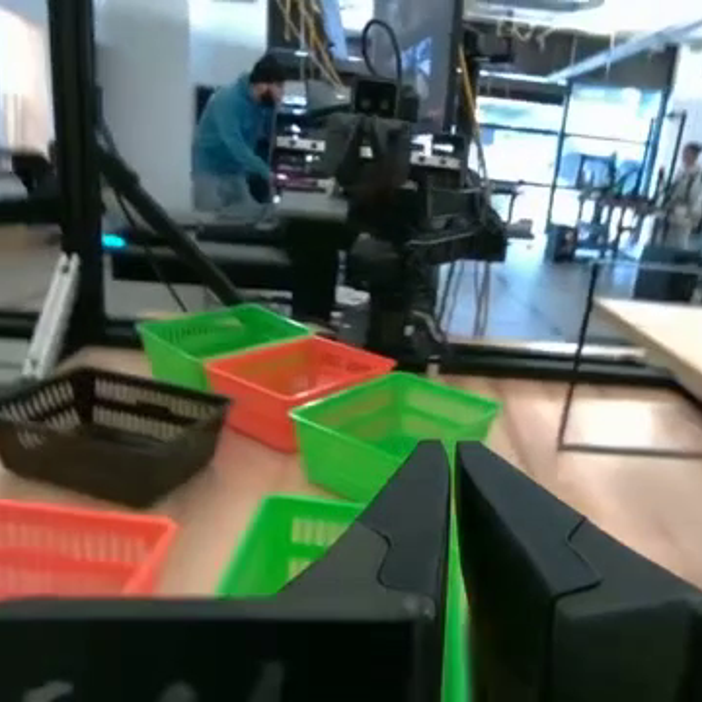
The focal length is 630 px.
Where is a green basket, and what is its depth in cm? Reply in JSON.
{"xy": [199, 338], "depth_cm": 68.0}
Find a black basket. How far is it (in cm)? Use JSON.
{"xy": [96, 412], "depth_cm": 54.2}
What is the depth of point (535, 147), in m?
3.705
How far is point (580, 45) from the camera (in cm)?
368.4
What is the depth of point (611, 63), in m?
3.697
